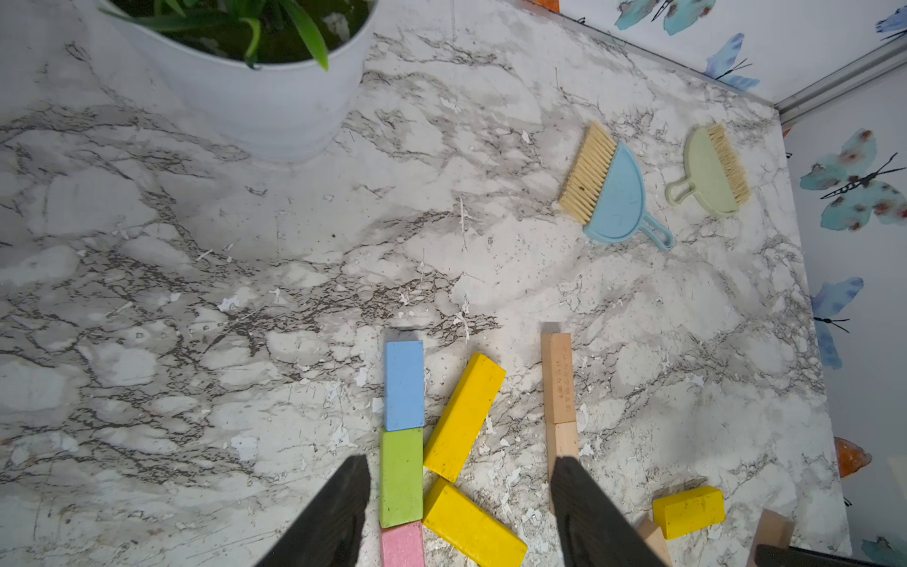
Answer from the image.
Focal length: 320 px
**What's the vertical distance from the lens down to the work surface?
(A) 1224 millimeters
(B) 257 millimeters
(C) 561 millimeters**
(B) 257 millimeters

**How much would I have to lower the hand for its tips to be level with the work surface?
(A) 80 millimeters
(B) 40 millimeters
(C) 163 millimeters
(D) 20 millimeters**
(C) 163 millimeters

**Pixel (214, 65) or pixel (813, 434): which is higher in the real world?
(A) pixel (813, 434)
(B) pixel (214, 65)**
(B) pixel (214, 65)

